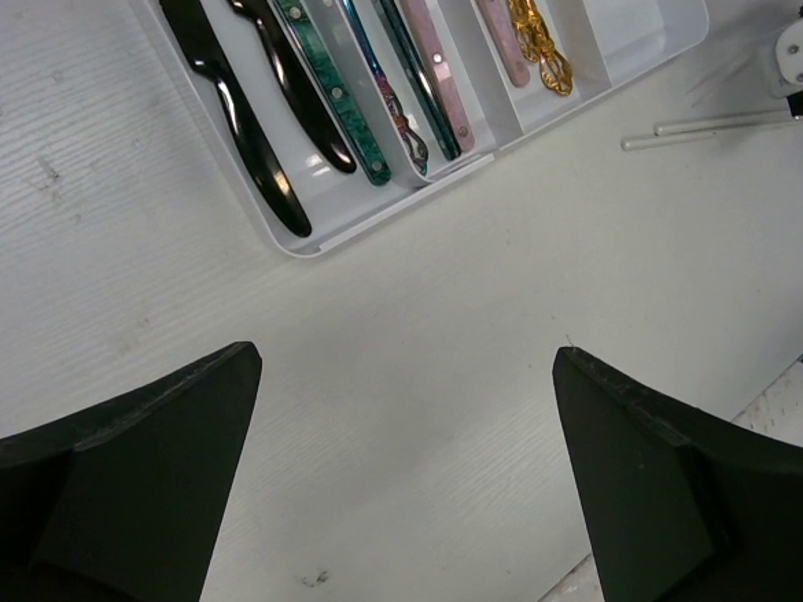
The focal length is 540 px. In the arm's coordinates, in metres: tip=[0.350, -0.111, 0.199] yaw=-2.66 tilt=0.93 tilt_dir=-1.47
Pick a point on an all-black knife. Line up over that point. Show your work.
All-black knife: at (257, 157)
Going straight down, the gripper lands at: (281, 310)
Error right in the picture ≈ -0.015 m
Error up in the picture ≈ 0.084 m
Picture right, in the arm's axes = (cos(yaw), sin(yaw)) = (cos(-2.66), sin(-2.66)) = (-0.886, -0.463)
Picture up, in the arm's axes = (-sin(yaw), cos(yaw)) = (0.463, -0.886)
Move = error right × picture right + error up × picture up = -0.015 × (-0.886, -0.463) + 0.084 × (0.463, -0.886) = (0.052, -0.067) m
Target = tip + move = (0.350, -0.111) + (0.052, -0.067) = (0.402, -0.178) m
Distance to move = √(0.052² + (-0.067)²) = 0.085 m
Lined up to begin with (within 0.02 m)? 0.085 ≥ 0.02, so no
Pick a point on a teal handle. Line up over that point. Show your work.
Teal handle: at (299, 25)
Going straight down, the gripper lands at: (281, 310)
Error right in the picture ≈ 0.007 m
Error up in the picture ≈ 0.156 m
Picture right, in the arm's axes = (cos(yaw), sin(yaw)) = (cos(-2.66), sin(-2.66)) = (-0.886, -0.463)
Picture up, in the arm's axes = (-sin(yaw), cos(yaw)) = (0.463, -0.886)
Move = error right × picture right + error up × picture up = 0.007 × (-0.886, -0.463) + 0.156 × (0.463, -0.886) = (0.066, -0.141) m
Target = tip + move = (0.350, -0.111) + (0.066, -0.141) = (0.416, -0.252) m
Distance to move = √(0.066² + (-0.141)²) = 0.156 m
Lined up to begin with (within 0.02 m)? 0.156 ≥ 0.02, so no
